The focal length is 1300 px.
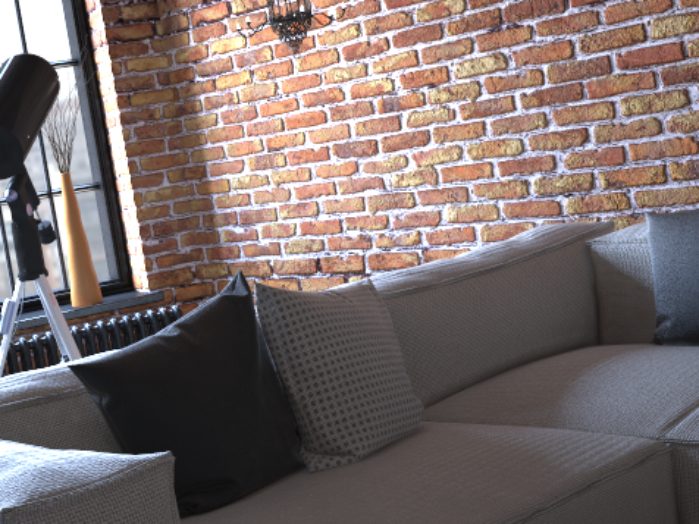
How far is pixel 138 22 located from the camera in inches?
203

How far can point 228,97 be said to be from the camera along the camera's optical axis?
499cm

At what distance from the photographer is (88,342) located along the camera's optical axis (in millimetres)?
4884

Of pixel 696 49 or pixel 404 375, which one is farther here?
pixel 696 49

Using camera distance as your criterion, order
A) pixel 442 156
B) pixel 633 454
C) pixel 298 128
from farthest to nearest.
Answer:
pixel 298 128, pixel 442 156, pixel 633 454

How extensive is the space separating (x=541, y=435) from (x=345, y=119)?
2185 millimetres

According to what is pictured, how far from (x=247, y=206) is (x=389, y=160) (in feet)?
2.63

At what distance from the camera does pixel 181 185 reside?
5258 mm

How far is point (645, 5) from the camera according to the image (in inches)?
144

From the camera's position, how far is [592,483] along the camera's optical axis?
2.33 meters

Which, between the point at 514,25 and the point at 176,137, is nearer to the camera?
the point at 514,25

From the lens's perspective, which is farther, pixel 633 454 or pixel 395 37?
pixel 395 37

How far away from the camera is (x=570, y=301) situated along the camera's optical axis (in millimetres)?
3409

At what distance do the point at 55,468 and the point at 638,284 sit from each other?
2072 mm

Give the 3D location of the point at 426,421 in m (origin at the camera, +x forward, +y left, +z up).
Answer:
(2.90, -0.17, -0.35)

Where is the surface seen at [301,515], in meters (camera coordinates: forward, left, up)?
(2.23, 0.08, -0.43)

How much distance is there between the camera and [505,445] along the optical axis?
8.24 feet

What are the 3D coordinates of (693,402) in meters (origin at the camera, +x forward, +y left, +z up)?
(2.64, -0.68, -0.28)

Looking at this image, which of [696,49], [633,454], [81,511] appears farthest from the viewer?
[696,49]

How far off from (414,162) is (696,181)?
103cm

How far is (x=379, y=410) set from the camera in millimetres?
2583

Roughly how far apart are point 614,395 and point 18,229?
2.17 meters

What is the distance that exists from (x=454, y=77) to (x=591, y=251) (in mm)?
914
